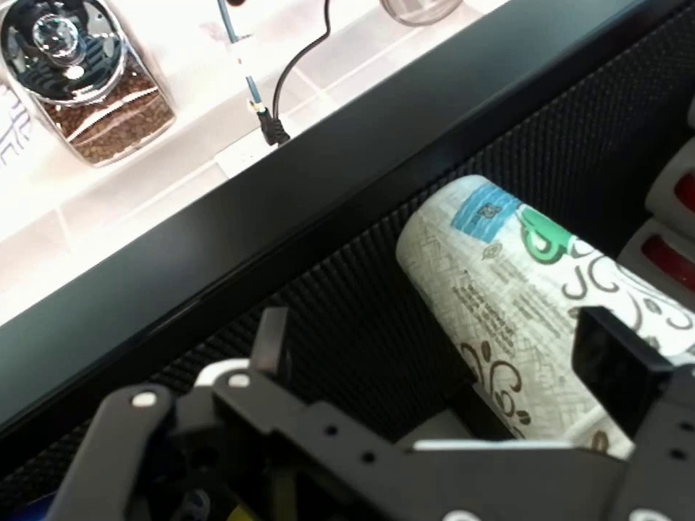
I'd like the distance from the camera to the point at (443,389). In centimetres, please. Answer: 45.4 cm
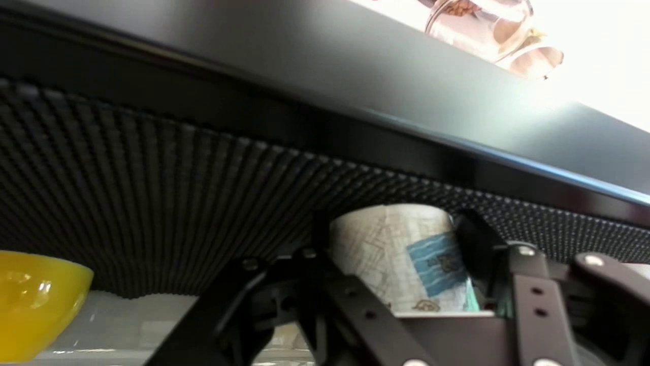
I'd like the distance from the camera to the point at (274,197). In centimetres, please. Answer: 15.3 cm
